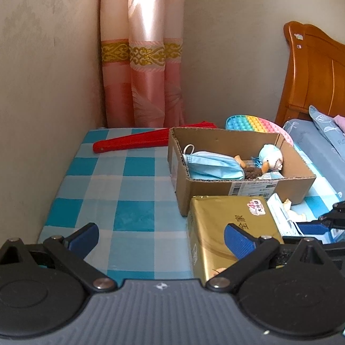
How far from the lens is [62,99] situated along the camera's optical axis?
28.9 cm

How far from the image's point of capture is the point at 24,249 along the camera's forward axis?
0.067 m

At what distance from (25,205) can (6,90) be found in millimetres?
139

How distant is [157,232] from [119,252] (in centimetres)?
5.5

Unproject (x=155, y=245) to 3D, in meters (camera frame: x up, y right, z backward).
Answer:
(-0.089, -0.020, -0.228)

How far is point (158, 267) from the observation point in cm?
20.6

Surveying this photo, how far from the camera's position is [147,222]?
0.255 m

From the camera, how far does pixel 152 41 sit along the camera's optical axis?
37.9cm

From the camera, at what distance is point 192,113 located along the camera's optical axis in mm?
1134

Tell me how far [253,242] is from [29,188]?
25.1cm

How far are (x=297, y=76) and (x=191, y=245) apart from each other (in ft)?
3.556

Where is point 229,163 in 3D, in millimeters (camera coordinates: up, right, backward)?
(12, 76, -258)

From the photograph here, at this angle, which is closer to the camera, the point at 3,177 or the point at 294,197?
the point at 3,177

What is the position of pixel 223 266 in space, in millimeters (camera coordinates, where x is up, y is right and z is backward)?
(-79, 44, -150)

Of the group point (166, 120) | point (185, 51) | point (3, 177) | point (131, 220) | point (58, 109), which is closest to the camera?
point (3, 177)

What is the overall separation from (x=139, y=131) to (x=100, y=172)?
6.00 inches

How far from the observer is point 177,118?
25.73 inches

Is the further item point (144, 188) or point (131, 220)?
point (144, 188)

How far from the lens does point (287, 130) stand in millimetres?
950

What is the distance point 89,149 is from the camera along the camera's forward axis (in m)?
0.382

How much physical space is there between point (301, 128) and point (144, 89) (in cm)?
83.5

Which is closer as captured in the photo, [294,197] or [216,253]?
[216,253]

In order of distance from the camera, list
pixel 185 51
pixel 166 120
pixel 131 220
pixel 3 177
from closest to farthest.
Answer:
pixel 3 177 < pixel 131 220 < pixel 166 120 < pixel 185 51
